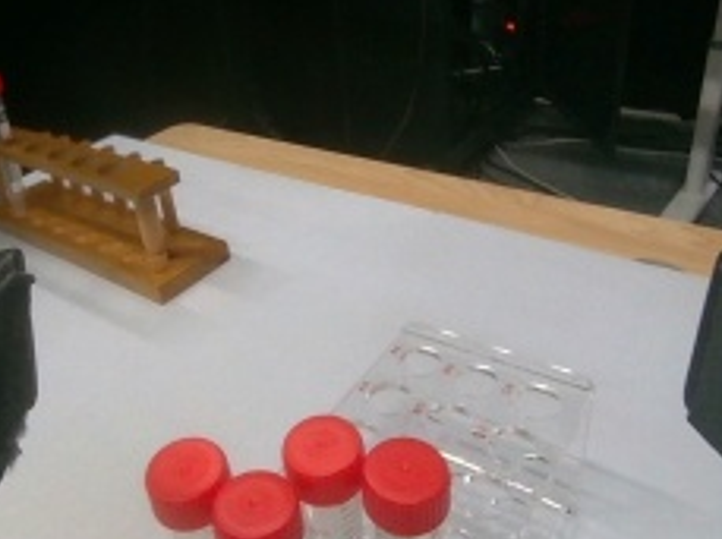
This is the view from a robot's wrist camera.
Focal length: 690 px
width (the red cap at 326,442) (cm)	1.9
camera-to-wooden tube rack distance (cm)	55.5
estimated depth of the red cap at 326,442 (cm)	17.1
